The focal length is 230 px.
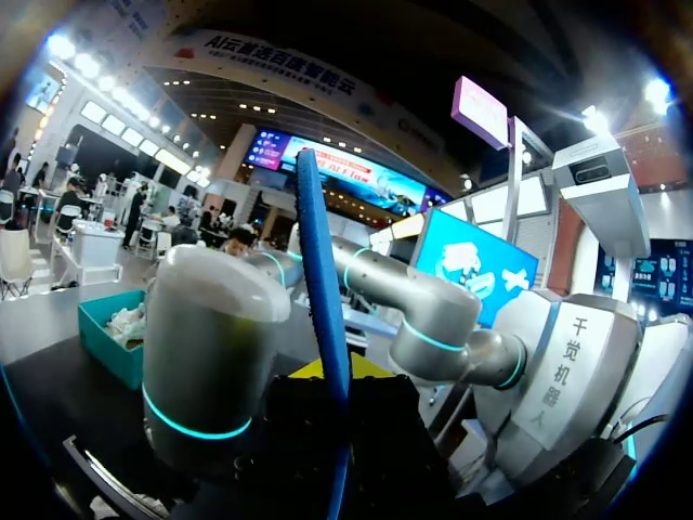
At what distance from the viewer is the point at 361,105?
4796 millimetres

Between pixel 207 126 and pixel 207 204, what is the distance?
9.813ft

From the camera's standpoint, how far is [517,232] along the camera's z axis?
7.941ft

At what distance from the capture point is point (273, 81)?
4.244 metres

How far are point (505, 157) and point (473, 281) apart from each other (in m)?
4.106

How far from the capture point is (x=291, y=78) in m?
4.311

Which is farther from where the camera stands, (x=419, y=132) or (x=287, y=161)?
(x=287, y=161)

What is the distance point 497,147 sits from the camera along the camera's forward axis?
165.6cm

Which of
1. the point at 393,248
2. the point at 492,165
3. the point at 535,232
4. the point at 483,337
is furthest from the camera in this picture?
the point at 393,248

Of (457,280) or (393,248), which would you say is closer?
(457,280)

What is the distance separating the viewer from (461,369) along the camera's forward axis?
13.32 inches

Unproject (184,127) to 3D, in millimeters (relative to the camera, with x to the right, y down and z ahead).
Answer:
(-5425, -4674, 5274)

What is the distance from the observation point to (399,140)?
5159mm

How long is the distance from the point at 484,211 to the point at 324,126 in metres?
4.951

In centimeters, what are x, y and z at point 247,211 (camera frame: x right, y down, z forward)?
(-315.2, -173.2, 681.8)

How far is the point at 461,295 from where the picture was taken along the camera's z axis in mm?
331

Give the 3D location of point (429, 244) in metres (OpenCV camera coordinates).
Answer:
(0.577, -0.144, 1.492)

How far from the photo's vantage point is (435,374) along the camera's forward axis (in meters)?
0.329

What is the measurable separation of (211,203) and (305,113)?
4166 millimetres

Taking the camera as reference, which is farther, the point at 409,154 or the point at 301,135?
the point at 301,135

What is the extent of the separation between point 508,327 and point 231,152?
27.272ft

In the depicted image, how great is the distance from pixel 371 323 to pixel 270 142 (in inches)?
270.62

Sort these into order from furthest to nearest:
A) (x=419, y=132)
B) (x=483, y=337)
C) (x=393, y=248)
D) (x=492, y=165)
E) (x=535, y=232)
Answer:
1. (x=393, y=248)
2. (x=419, y=132)
3. (x=492, y=165)
4. (x=535, y=232)
5. (x=483, y=337)
